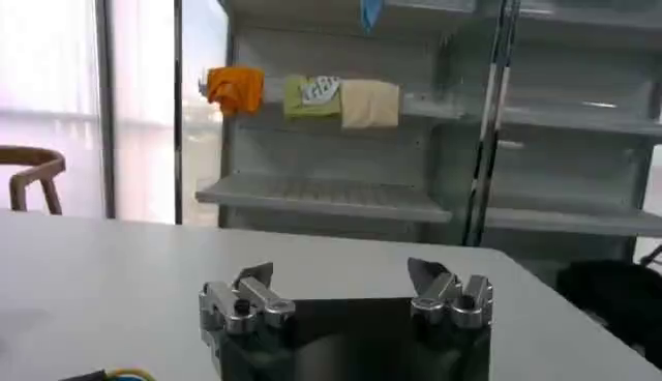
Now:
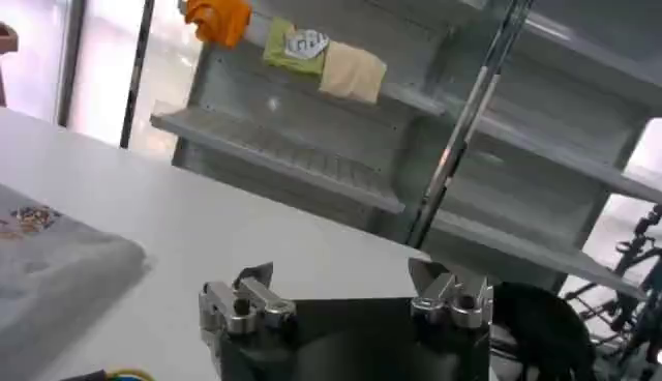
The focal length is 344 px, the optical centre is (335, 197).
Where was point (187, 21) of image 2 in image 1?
[210, 100]
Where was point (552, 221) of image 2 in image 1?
[601, 188]
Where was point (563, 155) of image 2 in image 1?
[594, 122]
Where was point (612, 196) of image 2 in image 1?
[655, 147]
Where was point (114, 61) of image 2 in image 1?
[146, 154]
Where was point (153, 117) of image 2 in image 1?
[197, 194]
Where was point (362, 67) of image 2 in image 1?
[377, 96]
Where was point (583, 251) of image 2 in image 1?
[644, 209]
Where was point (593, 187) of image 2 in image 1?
[633, 145]
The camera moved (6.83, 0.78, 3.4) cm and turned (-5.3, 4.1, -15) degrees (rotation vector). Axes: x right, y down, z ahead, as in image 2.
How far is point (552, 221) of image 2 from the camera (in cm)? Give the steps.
In image 1: (601, 188)
Lens distortion: small
Without the rotation = (601, 188) rotated by (5.3, -4.1, 15) degrees = (561, 220)
Disparity in x = 561 - 552 = 9 px, too small to triangulate
Depth ≈ 162.2 cm
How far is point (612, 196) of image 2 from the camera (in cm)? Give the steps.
In image 1: (655, 147)
Lens distortion: small
Without the rotation = (655, 147) rotated by (5.3, -4.1, 15) degrees = (620, 196)
Disparity in x = 620 - 612 = 8 px, too small to triangulate
Depth ≈ 158.4 cm
